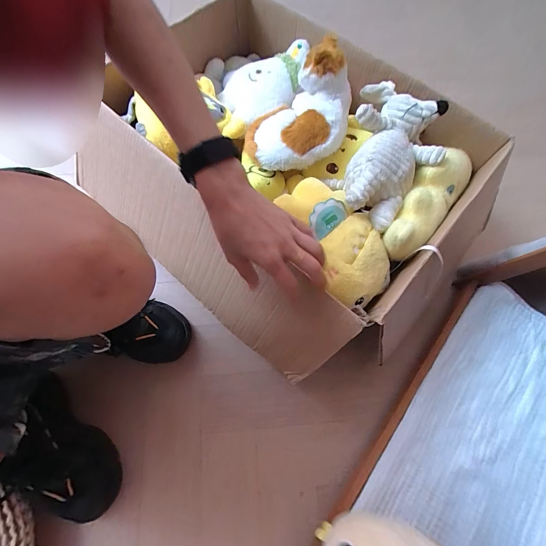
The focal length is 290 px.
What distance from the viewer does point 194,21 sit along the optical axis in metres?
0.78

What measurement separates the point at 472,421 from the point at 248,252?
512 mm

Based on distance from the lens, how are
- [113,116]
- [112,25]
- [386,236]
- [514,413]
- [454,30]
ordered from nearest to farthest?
[112,25] → [386,236] → [113,116] → [514,413] → [454,30]

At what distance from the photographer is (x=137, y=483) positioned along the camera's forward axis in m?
0.52

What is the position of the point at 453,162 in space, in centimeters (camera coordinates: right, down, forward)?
(29.2, -17.8, 47.5)

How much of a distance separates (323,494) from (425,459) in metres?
0.18

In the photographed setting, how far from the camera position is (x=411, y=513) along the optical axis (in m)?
0.46

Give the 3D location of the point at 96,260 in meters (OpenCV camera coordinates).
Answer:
(-0.101, -0.007, 0.167)

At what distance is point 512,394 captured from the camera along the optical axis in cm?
53.1

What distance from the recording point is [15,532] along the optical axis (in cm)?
43.1

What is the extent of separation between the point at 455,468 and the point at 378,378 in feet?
0.57

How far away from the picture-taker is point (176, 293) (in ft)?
2.08

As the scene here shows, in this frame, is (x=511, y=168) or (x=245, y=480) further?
(x=511, y=168)

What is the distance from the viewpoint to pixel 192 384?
0.57 m

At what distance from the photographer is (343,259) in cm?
40.1

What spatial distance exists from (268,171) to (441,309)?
46.3cm

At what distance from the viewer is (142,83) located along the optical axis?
0.914 feet

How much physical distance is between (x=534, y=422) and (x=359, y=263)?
453 millimetres

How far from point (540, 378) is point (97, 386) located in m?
0.83

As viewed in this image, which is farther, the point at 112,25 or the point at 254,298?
the point at 254,298

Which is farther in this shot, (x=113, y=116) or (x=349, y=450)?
(x=349, y=450)

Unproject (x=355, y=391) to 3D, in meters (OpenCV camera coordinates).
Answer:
(0.159, 0.229, 0.565)

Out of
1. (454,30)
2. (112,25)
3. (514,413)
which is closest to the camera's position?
(112,25)
